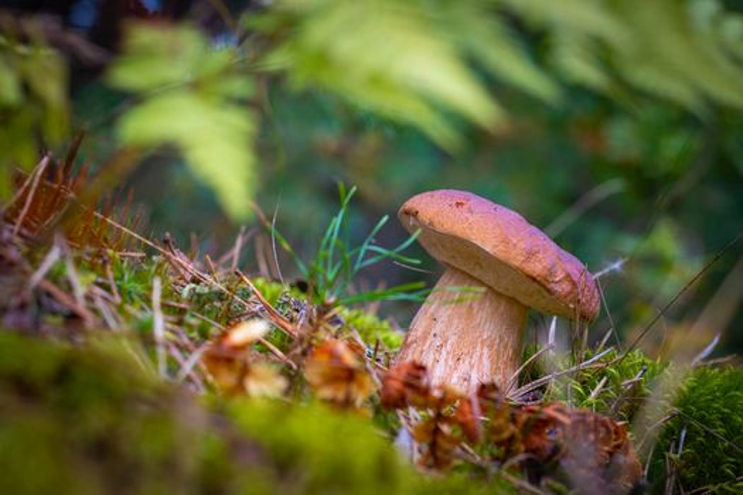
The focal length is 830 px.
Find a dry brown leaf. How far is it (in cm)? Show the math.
Location: (338, 374)
Endpoints: (314, 348), (363, 402)
Size in the image = √((363 - 314)² + (402 - 348)²) = 73 px
Real size ≈ 2.4 cm
Distance from the camera = focal length × real size / size in the image = 830 × 2.4 / 73 = 27.3 cm
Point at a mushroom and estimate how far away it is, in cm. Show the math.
Location: (497, 282)
Endpoints: (473, 389), (491, 202)
Size in the image = √((491 - 473)² + (389 - 202)²) = 188 px
Real size ≈ 8.7 cm
Distance from the camera = focal length × real size / size in the image = 830 × 8.7 / 188 = 38.4 cm
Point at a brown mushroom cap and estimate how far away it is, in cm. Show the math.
Location: (501, 252)
Endpoints: (408, 200), (599, 306)
Size in the image = √((599 - 408)² + (306 - 200)²) = 218 px
Real size ≈ 9.7 cm
Distance from the camera = focal length × real size / size in the image = 830 × 9.7 / 218 = 36.9 cm
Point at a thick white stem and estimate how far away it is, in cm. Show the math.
Location: (466, 334)
Endpoints: (409, 328), (520, 340)
Size in the image = √((520 - 409)² + (340 - 328)²) = 112 px
Real size ≈ 5.3 cm
Distance from the camera = focal length × real size / size in the image = 830 × 5.3 / 112 = 39.3 cm
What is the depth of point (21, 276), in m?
0.274
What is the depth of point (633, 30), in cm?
28.8
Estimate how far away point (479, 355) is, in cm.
39.3
